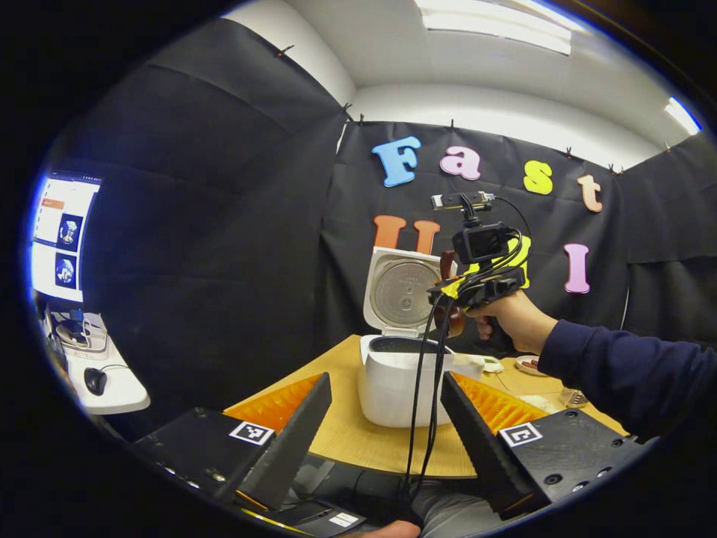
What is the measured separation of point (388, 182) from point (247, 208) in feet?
2.281

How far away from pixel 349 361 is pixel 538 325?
0.610 m

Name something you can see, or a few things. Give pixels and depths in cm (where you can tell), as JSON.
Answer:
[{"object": "wooden table", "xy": [361, 437], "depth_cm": 33.4}, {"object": "dark-blue sleeve", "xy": [629, 365]}, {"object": "mouse", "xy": [95, 381]}, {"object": "monitor", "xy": [61, 239]}, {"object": "white rice cooker", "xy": [397, 385], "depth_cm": 34.0}]

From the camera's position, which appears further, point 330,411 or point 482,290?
point 330,411

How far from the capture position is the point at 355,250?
110.5 cm

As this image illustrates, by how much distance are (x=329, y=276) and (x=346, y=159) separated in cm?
69.5

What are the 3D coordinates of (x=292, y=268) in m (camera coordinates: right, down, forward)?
(-0.286, -0.002, 1.003)

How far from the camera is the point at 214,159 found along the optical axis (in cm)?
58.9

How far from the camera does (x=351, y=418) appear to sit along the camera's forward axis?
1.302ft

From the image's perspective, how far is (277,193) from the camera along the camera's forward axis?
870 millimetres

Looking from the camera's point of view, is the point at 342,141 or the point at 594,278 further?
the point at 342,141

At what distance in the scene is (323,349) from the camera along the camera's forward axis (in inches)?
44.19

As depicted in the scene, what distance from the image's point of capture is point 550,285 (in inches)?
33.98

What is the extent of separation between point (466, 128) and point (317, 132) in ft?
2.757

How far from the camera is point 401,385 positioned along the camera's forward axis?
1.111ft

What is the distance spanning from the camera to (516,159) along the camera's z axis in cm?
94.3

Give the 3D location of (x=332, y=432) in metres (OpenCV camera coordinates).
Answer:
(-0.063, 0.340, 0.344)
